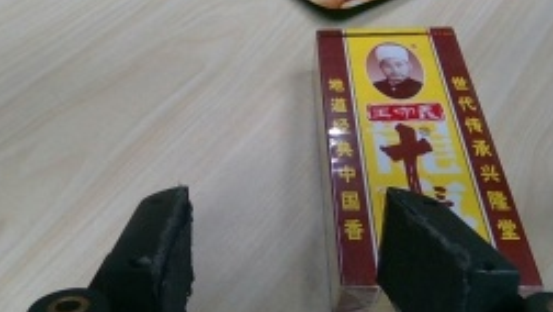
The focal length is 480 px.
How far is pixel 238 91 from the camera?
0.22 m

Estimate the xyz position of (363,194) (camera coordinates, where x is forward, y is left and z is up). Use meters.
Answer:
(0.157, -0.028, -0.013)

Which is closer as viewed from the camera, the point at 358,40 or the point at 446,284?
the point at 446,284

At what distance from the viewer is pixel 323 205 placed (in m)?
0.18

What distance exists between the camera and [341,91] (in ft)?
0.61

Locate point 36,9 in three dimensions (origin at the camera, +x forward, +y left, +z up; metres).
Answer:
(0.261, 0.133, 0.080)

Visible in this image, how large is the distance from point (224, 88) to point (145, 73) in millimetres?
40

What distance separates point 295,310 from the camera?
0.16 metres

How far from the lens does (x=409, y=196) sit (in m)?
0.10

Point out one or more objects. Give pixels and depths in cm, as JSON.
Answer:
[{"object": "red-and-yellow box", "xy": [413, 141], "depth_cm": 17.1}]

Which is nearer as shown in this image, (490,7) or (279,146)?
(279,146)

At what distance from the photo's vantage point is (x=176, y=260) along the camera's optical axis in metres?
0.08

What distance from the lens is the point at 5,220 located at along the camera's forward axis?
17.7cm

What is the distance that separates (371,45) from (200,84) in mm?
78

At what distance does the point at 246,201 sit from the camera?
0.18 m

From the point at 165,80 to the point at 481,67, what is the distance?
0.15 metres

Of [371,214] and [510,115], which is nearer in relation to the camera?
[371,214]

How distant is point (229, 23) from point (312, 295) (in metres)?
0.15
